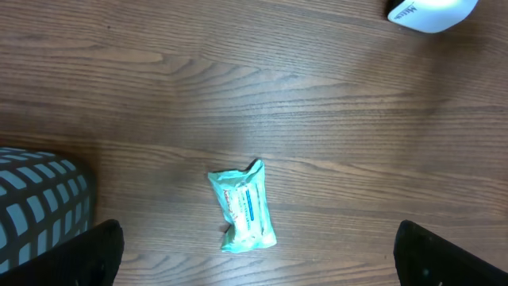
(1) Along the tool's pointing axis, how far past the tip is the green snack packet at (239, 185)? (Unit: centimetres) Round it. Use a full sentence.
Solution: Projected onto the approach axis, the distance from the fingertips to the green snack packet at (239, 185) comes to 22 centimetres.
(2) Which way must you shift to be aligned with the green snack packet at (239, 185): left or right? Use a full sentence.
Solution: Compared with the jaws, the green snack packet at (239, 185) is off to the left.
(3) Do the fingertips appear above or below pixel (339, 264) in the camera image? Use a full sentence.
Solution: In the camera image, the fingertips are above pixel (339, 264).
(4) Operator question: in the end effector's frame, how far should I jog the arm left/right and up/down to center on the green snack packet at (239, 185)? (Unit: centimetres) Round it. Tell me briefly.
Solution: Go 2 centimetres left and 13 centimetres down.
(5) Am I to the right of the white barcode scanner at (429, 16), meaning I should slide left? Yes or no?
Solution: No
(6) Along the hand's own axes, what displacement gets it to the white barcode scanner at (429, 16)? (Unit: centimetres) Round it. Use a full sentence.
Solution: It's 23 centimetres right, 8 centimetres up and 31 centimetres forward in the gripper's frame.
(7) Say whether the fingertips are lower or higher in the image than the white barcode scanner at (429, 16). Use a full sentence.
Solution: In the image, the fingertips appear lower than the white barcode scanner at (429, 16).
